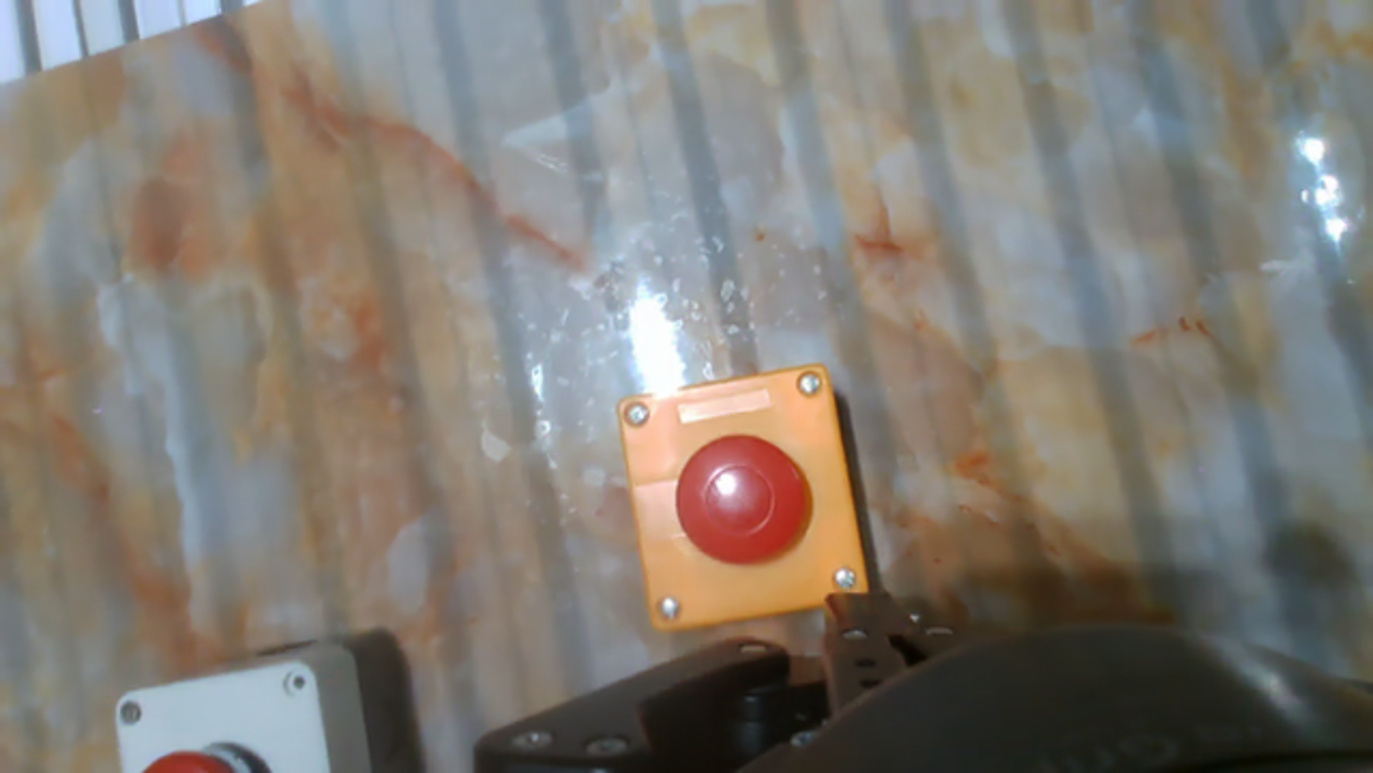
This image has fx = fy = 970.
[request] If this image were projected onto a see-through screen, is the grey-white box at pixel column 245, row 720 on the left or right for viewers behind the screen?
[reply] right
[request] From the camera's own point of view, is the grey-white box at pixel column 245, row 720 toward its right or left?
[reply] left
